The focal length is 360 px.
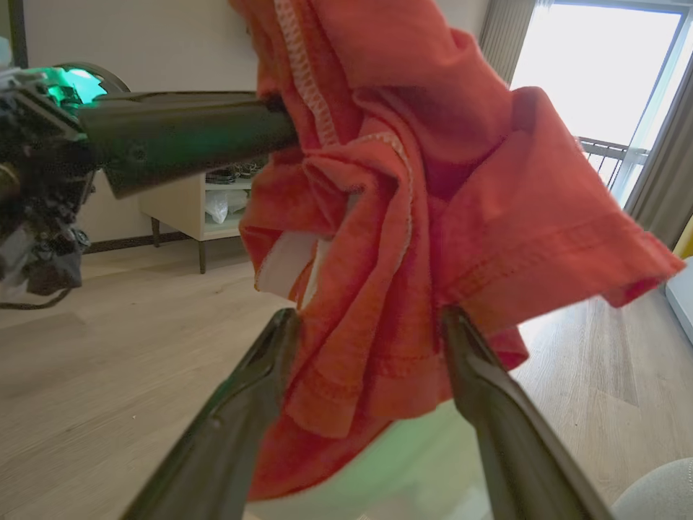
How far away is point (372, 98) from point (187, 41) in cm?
154.9

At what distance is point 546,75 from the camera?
309.4cm

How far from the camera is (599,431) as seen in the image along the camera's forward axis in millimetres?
898

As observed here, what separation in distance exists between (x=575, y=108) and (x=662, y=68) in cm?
65.6

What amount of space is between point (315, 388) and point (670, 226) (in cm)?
368.7

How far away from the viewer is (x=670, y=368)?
4.175ft

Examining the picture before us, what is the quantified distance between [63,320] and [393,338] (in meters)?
1.138

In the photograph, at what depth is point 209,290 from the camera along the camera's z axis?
123.2cm

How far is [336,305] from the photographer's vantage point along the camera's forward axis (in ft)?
0.400

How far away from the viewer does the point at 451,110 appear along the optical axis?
0.418 feet

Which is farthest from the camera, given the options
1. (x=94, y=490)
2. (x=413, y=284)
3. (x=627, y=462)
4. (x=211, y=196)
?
(x=211, y=196)

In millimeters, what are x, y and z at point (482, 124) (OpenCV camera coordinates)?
(50, -50, 129)

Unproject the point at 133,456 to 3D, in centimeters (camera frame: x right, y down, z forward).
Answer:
(-37.8, 35.0, 64.5)

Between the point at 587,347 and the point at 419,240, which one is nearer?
the point at 419,240

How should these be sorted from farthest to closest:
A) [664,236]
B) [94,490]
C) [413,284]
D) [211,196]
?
1. [664,236]
2. [211,196]
3. [94,490]
4. [413,284]

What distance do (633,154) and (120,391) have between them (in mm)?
3725

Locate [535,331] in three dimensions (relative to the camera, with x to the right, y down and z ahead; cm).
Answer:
(74.8, 28.5, 137.0)

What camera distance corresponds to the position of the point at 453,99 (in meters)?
0.125

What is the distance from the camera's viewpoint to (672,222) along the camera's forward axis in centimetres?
268.1

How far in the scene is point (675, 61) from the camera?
8.406 ft

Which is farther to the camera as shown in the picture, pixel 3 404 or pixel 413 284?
pixel 3 404

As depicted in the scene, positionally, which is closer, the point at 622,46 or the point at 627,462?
the point at 627,462

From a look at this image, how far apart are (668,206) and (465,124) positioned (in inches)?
142.70
